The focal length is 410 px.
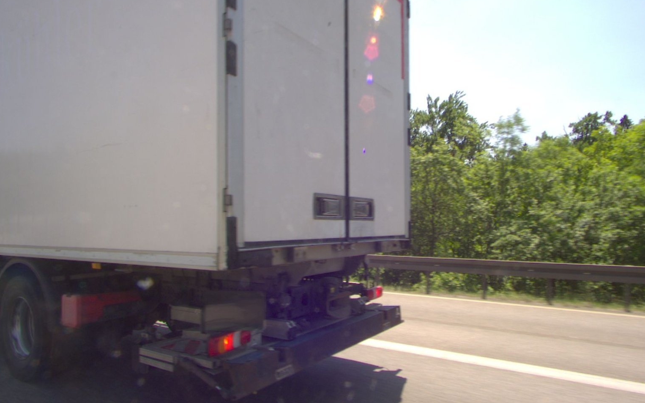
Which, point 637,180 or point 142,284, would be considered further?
point 637,180

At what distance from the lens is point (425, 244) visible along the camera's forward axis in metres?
4.36

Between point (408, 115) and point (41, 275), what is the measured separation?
3772 millimetres

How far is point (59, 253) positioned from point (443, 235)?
16.1 metres

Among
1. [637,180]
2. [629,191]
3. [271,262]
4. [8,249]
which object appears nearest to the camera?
[271,262]

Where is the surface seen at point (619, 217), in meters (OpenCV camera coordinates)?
(10.04, 0.51, 13.34)

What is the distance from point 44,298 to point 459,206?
16378 millimetres

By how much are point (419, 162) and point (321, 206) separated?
1852 mm

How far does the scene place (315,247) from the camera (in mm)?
2698

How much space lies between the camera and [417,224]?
4.22m

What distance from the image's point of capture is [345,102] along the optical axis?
3142mm

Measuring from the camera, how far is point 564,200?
615 inches

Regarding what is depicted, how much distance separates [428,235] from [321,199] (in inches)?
79.5

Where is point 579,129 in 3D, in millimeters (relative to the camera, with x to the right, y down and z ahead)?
(24788, -6750, 38612)

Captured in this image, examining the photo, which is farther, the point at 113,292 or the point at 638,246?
the point at 638,246

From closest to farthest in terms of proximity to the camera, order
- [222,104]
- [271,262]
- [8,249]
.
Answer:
[271,262] → [222,104] → [8,249]

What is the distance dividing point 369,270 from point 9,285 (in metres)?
3.66

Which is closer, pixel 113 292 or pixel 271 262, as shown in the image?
pixel 271 262

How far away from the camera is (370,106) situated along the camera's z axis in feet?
11.4

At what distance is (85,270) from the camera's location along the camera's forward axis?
3676mm

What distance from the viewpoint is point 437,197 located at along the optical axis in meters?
17.6

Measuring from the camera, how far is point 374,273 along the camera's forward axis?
3775 mm

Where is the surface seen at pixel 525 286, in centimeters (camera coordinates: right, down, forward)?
(820, 328, 1610)
